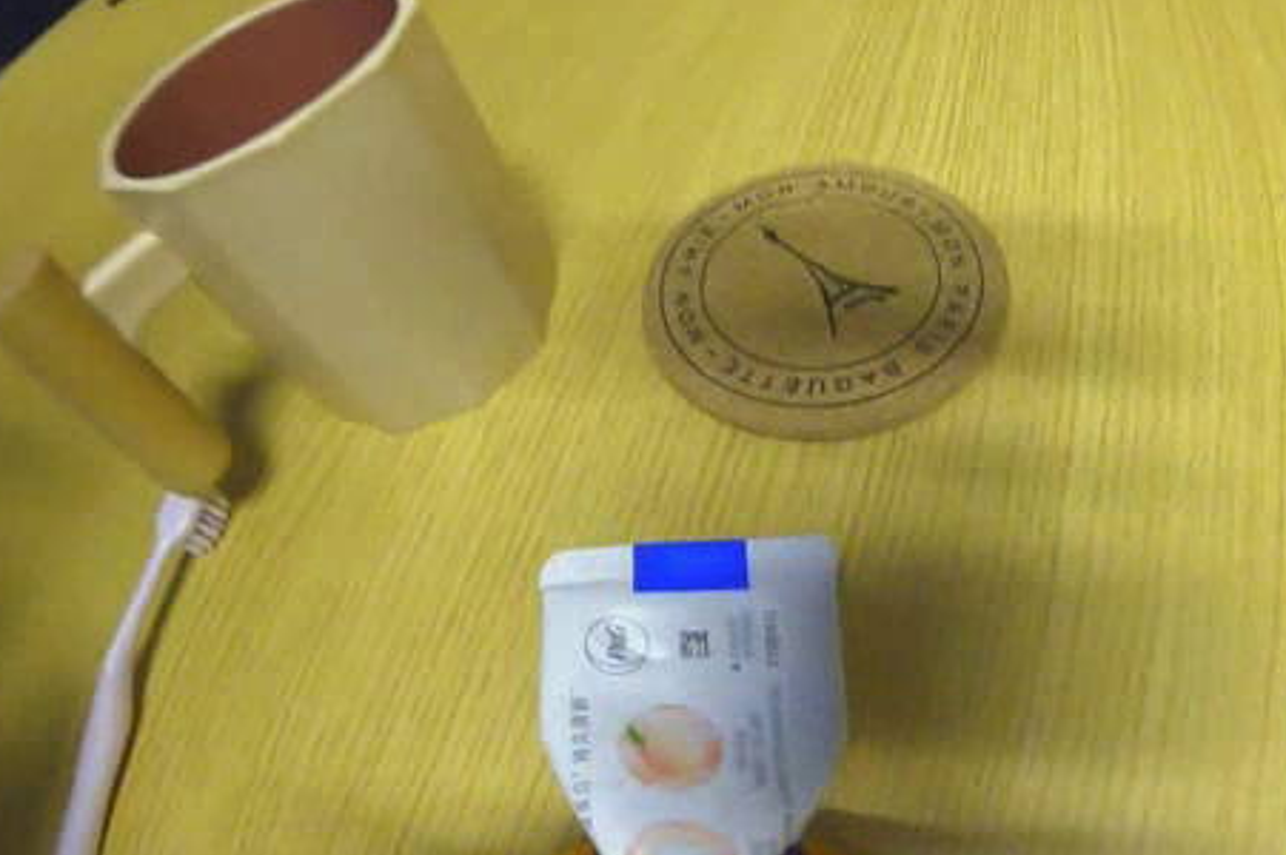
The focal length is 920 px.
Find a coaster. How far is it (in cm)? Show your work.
Pixel: (819, 306)
Opposite edges: (643, 302), (1005, 302)
Apparent size = 1005 - 643 = 362 px
Real size: about 8.9 cm
Distance from the camera = focal length * real size / apparent size = 920 * 8.9 / 362 = 22.6 cm
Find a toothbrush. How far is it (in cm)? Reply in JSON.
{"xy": [186, 511], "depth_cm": 20.9}
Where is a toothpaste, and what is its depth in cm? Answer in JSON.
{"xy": [694, 625], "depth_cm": 12.9}
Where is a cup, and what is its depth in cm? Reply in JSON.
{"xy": [312, 183], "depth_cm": 15.3}
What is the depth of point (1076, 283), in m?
0.203
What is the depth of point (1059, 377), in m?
0.191
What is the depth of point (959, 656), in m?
0.165
